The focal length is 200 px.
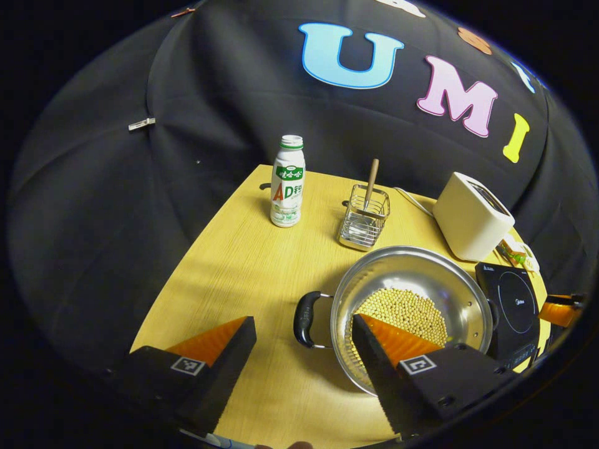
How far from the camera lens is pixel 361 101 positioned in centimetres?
50.4

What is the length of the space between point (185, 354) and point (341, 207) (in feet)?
1.546

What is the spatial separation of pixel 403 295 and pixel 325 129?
58.7 centimetres

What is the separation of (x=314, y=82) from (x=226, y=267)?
0.633 m

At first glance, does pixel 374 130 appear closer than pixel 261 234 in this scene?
No

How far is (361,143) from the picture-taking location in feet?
2.005

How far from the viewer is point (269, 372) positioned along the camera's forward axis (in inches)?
7.30

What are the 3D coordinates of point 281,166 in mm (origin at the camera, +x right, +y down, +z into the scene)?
(-32, -114, 329)

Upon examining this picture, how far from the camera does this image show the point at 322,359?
20.7cm

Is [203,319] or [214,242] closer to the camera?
[203,319]

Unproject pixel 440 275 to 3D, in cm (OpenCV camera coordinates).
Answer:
(25.4, 10.4, 28.4)

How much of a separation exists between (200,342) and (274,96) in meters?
0.686

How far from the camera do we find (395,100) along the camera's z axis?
476 mm

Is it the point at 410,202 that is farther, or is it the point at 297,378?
the point at 410,202

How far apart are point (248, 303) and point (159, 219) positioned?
1.926ft

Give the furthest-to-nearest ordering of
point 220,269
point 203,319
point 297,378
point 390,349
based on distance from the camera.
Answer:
1. point 220,269
2. point 203,319
3. point 297,378
4. point 390,349

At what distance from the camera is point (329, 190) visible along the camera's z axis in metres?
0.555

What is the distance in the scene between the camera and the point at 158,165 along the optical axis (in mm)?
563

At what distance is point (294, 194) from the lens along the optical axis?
36.4 cm

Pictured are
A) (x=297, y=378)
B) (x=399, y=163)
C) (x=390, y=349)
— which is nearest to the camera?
(x=390, y=349)

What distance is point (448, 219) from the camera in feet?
1.416

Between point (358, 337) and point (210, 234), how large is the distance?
0.337m

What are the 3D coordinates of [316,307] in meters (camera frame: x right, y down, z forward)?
(0.025, 0.142, 0.276)
